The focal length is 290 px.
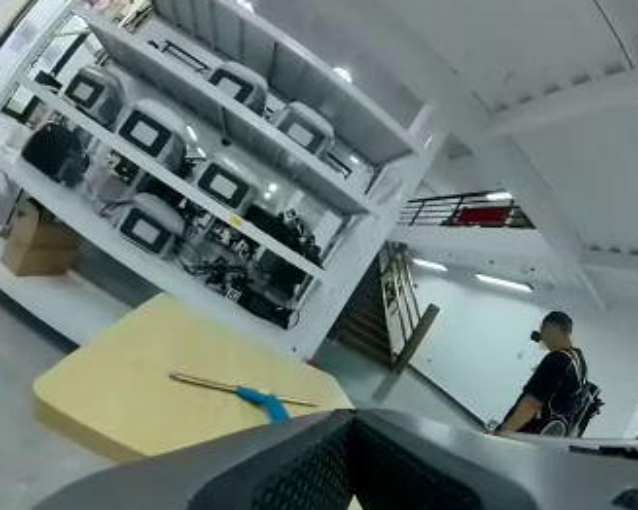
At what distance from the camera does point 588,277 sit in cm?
274.9

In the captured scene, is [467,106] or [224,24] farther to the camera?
[467,106]

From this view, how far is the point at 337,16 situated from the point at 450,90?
1.019 metres

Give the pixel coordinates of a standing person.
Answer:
[557, 372]

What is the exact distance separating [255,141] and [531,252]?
380.9 centimetres

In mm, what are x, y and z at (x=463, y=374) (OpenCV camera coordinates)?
(2443, 2040, 4395)

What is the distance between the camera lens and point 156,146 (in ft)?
4.134

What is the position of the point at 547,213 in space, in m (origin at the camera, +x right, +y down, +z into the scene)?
(2.259, -0.445, 2.421)

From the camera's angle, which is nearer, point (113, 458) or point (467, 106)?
point (113, 458)

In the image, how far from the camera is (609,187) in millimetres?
1808

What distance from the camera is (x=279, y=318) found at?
169.7 cm

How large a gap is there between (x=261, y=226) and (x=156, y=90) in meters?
1.156

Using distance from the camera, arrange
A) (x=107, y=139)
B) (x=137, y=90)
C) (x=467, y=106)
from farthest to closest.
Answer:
(x=467, y=106)
(x=137, y=90)
(x=107, y=139)

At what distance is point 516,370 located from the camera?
11.998 ft

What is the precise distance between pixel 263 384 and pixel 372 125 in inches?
56.87

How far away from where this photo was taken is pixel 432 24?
5.667ft

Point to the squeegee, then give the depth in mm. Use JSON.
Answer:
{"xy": [234, 394], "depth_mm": 508}

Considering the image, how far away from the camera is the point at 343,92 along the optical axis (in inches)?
55.92

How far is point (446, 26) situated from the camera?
1.671 metres
